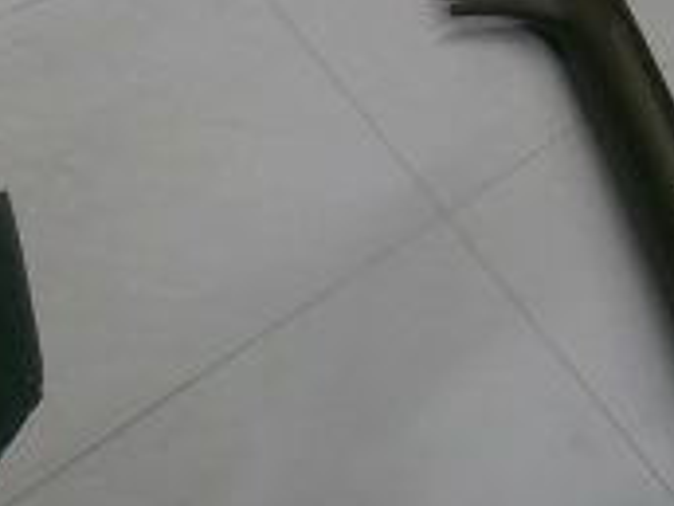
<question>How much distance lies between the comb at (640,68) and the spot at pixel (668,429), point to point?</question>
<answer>8.4 centimetres</answer>
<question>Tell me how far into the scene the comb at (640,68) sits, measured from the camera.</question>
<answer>19.8 centimetres</answer>
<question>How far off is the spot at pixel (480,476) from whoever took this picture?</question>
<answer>16.8 centimetres</answer>
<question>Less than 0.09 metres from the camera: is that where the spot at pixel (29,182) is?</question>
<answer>no</answer>
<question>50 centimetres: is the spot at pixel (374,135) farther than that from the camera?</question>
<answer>no</answer>
